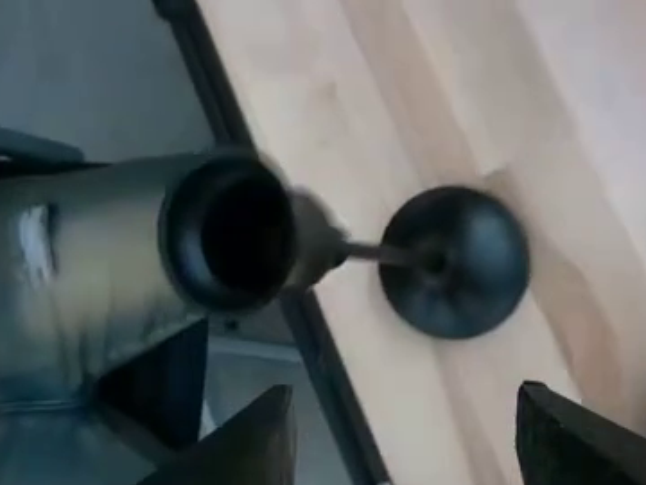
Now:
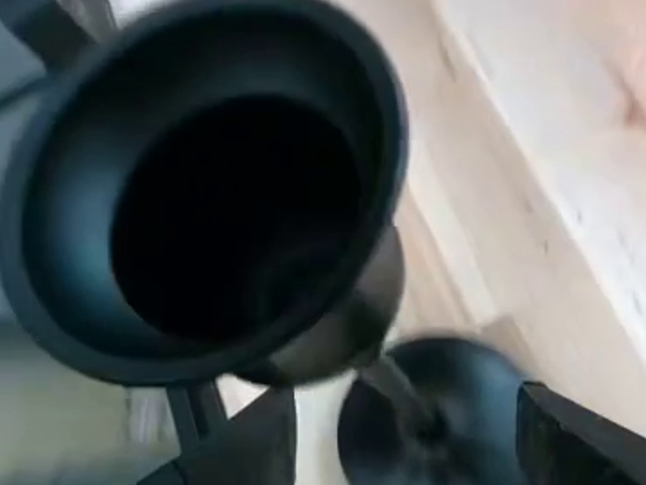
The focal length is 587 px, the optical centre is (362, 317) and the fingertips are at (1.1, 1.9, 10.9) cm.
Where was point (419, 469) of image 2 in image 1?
[436, 294]
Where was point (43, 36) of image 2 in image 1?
out of view
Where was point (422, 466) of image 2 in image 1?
[438, 291]
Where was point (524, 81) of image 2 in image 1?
out of view
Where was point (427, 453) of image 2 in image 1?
[438, 281]
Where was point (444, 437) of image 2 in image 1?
[447, 269]
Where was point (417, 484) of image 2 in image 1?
[436, 304]
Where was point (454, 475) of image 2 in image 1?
[462, 294]
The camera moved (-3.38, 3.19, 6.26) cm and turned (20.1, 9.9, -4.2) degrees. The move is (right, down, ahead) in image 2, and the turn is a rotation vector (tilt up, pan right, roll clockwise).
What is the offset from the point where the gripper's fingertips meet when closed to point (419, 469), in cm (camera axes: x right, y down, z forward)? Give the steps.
In image 1: (436, 294)
Lens distortion: small
With the camera's turn undone = (436, 294) rotated by (-20.1, -9.9, 4.2) degrees = (328, 508)
Disparity in x = 328 - 419 = -91 px
Pixels from centre = 328 - 362 = -34 px
Depth = (focal length * move right - pixels from centre * move ahead) / disparity = (587 * (-3.38) - (-34) * 6.26) / (-91) = (-1984.06 - (-212.84)) / (-91) = -1771.22 / (-91) = 19.5 cm
Right of the camera = (x - centre x) * depth / focal length = (419 - 362) * 19.5 / 587 = 1.9 cm
Down from the camera = (y - centre y) * depth / focal length = (469 - 317) * 19.5 / 587 = 5.0 cm
From the fingertips = (right, down, depth) - fingertips = (1.9, 5.0, 19.5) - (1.1, 1.9, 10.9) = (0.8, 3.1, 8.6) cm
Would closing now pinch that exact spot? no
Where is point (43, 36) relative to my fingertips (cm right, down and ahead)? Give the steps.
In image 1: out of view, so can't triangulate
Depth by eye ≈ 24.3 cm
Right of the camera ≈ -13.4 cm
Down from the camera ≈ -11.7 cm
From the fingertips = (right, down, depth) - fingertips = (-13.4, -11.7, 24.3) - (1.1, 1.9, 10.9) = (-14.5, -13.6, 13.4) cm
Would closing now pinch that exact spot? no
